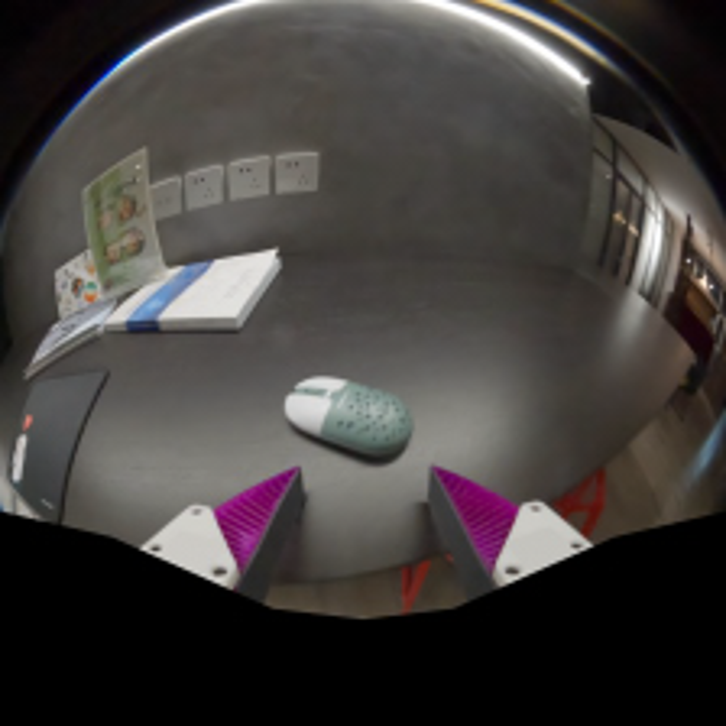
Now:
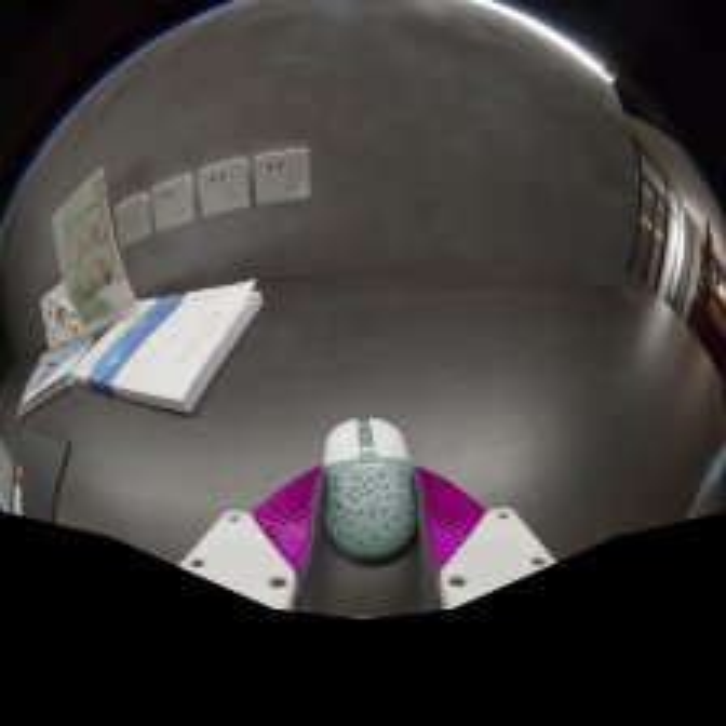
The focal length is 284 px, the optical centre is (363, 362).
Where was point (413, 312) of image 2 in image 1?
[396, 274]
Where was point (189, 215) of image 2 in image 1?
[217, 198]
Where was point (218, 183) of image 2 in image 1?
[245, 174]
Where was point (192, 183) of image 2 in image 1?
[223, 172]
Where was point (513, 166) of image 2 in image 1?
[475, 169]
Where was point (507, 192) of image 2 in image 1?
[469, 189]
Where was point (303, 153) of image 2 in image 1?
[314, 156]
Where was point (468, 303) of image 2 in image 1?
[437, 270]
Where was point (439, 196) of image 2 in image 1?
[415, 192]
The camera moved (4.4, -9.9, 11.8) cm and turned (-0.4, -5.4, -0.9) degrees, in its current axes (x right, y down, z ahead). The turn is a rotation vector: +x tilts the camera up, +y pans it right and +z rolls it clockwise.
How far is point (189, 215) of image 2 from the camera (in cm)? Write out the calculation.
In image 1: (217, 198)
Lens distortion: too large to triangulate
Depth ≈ 36.9 cm
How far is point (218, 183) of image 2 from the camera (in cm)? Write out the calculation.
In image 1: (245, 174)
Lens distortion: too large to triangulate
Depth ≈ 34.7 cm
